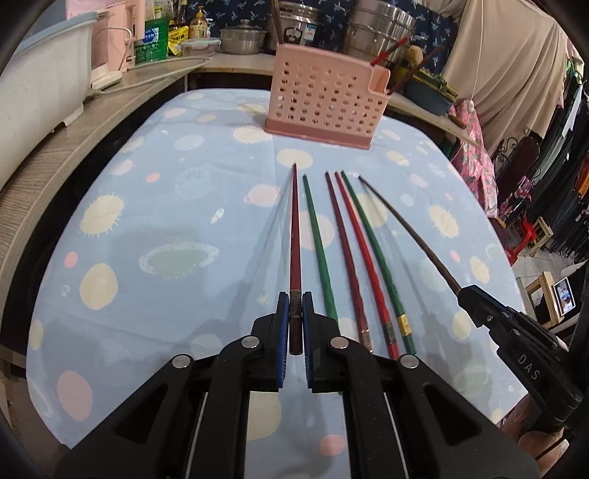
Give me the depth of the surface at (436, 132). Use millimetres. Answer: Close to 730 mm.
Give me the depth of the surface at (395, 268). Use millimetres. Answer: Close to 219 mm.
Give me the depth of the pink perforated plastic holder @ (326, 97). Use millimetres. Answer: Close to 281 mm.
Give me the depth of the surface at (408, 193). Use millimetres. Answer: Close to 304 mm.
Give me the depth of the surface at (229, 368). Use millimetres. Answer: Close to 63 mm.
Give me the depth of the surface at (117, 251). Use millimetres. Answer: Close to 168 mm.
